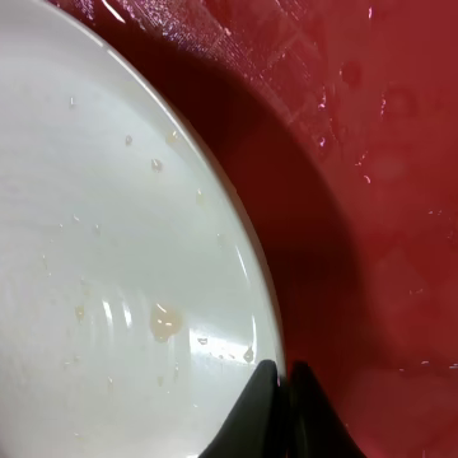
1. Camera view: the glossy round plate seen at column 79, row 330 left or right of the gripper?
Left.
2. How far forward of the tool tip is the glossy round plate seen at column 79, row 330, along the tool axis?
2.9 centimetres.
